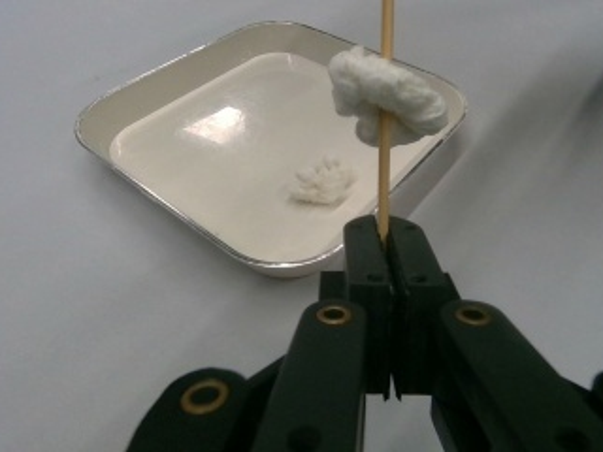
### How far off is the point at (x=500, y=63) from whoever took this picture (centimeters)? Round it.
26cm

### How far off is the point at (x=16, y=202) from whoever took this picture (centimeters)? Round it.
19cm

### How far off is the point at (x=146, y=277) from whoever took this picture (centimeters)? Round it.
16cm

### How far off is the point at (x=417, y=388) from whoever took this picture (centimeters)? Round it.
8cm

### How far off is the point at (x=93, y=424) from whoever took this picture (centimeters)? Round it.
13cm

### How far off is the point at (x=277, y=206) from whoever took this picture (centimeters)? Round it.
18cm

